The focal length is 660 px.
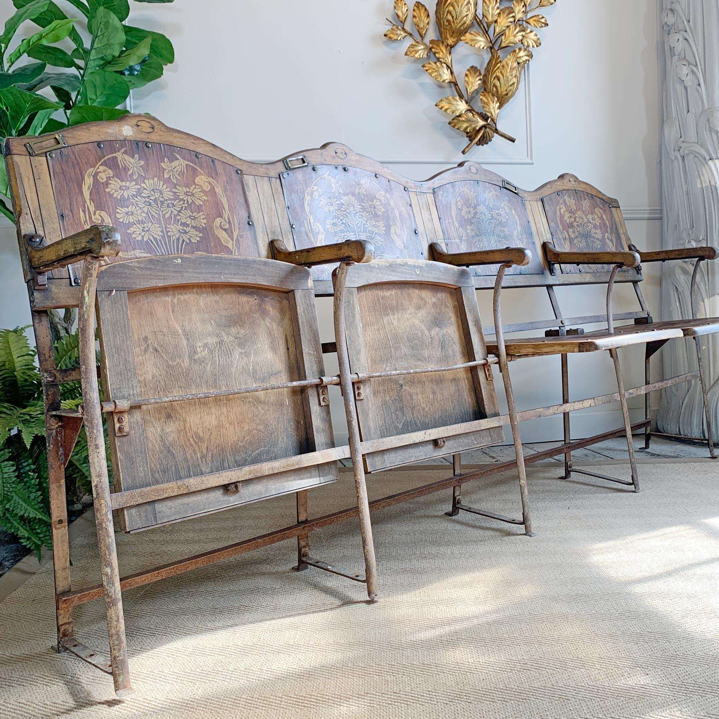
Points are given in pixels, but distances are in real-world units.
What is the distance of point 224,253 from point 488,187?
138cm

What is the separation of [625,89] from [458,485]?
2551mm

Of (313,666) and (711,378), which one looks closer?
(313,666)

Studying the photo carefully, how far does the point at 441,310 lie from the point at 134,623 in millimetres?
1153

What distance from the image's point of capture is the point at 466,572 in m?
1.70

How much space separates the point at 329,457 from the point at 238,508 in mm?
1007

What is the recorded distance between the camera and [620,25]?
3.45 m

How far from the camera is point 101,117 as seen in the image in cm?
228

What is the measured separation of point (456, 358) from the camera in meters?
1.94

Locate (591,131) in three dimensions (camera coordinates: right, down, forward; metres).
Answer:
(1.23, -1.21, 3.47)

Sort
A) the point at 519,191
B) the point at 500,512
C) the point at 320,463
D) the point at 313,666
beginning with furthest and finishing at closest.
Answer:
the point at 519,191
the point at 500,512
the point at 320,463
the point at 313,666

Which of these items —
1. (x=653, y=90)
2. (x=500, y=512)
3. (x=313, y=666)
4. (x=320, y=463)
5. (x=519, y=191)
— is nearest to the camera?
(x=313, y=666)

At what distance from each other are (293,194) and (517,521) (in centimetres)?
124

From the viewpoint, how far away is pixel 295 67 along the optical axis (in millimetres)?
3043

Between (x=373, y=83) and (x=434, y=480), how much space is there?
74.6 inches

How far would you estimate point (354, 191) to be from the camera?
2.20 m

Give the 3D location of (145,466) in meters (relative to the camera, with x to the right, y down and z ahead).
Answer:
(-0.43, 0.22, 1.33)

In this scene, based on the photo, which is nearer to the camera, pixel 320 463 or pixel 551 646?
pixel 551 646

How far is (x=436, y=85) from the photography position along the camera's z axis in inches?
126

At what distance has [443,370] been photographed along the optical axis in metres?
1.84

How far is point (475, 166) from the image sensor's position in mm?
2693

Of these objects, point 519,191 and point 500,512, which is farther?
point 519,191

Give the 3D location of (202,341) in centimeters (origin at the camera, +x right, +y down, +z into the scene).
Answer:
(-35, -4, 146)
